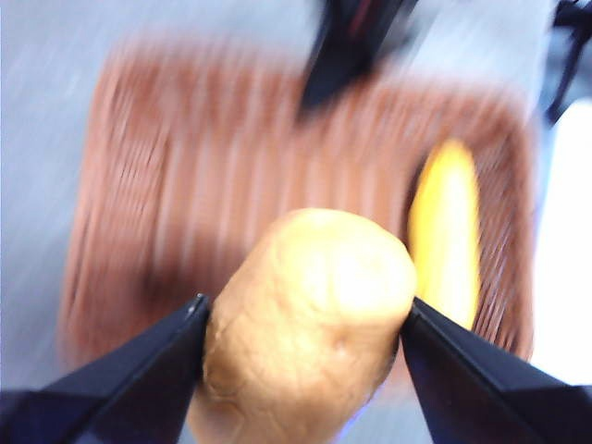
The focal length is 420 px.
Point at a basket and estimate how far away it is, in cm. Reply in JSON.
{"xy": [232, 185], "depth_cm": 34.2}
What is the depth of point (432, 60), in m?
0.446
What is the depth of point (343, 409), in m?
0.105
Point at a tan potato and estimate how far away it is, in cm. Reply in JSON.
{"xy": [310, 324], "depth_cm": 9.9}
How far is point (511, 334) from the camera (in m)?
0.306
